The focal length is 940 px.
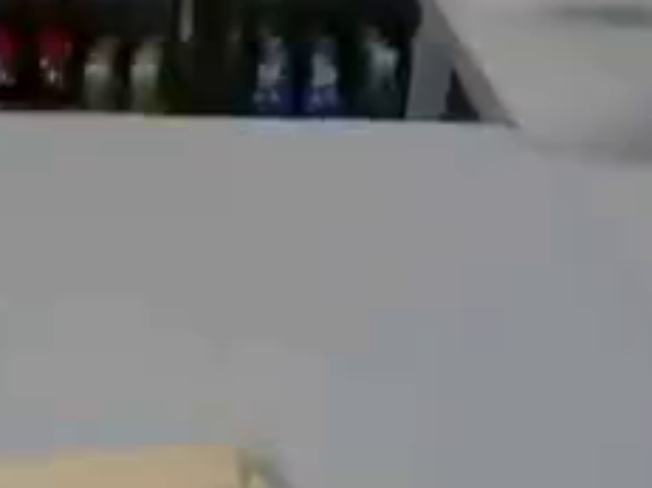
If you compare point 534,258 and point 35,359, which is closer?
point 35,359

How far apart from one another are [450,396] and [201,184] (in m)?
0.218

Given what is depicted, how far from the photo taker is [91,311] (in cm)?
42.1

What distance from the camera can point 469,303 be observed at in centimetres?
46.1

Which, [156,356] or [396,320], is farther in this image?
[396,320]

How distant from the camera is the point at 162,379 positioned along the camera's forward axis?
0.381 meters

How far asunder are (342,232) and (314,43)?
102.6cm

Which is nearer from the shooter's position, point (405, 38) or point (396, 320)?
point (396, 320)

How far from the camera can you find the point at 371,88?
1404 millimetres

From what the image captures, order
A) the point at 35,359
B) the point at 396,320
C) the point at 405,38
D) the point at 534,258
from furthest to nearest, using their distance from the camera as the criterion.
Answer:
1. the point at 405,38
2. the point at 534,258
3. the point at 396,320
4. the point at 35,359

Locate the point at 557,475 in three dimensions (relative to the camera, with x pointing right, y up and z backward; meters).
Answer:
(0.082, -0.085, -0.360)

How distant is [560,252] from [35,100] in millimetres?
1042

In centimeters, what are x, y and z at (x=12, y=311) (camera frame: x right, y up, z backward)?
(-14.4, -3.0, -41.4)

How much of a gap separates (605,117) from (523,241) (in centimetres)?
21.2

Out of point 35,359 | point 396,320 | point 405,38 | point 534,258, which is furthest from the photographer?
point 405,38

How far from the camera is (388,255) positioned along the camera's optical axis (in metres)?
0.495

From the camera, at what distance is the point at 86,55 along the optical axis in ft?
4.704

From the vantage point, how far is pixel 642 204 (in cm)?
57.5

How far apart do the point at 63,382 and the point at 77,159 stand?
227 millimetres

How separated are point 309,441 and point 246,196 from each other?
0.213 metres

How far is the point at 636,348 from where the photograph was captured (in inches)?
17.38

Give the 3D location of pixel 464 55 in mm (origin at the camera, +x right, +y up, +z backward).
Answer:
(105, 151, -825)

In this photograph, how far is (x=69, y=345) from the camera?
1.293ft
